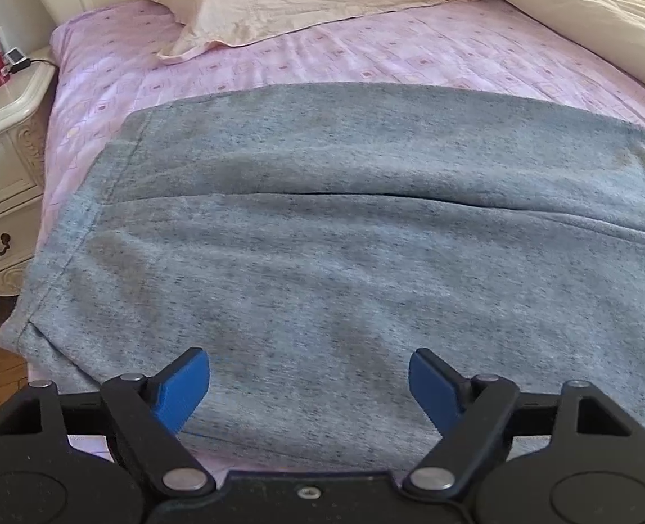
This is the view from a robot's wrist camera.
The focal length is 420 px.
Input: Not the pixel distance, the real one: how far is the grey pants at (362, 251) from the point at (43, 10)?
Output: 104.2 centimeters
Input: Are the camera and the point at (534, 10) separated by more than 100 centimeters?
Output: nope
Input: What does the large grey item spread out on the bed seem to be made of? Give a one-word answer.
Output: Fabric
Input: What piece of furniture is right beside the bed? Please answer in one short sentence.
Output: A cream-colored nightstand is next to the bed.
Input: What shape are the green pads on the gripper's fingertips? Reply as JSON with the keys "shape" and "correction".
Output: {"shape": "flat and roughly rectangular", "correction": "The pads are blue, not green."}
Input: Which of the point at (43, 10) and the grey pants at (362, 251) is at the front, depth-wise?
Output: the grey pants at (362, 251)
